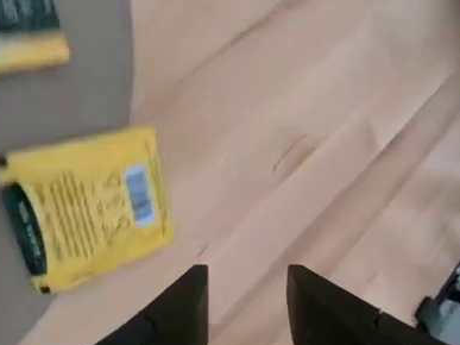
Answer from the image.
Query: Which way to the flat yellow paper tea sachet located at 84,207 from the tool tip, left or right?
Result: left
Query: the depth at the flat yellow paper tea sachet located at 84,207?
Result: 178 mm
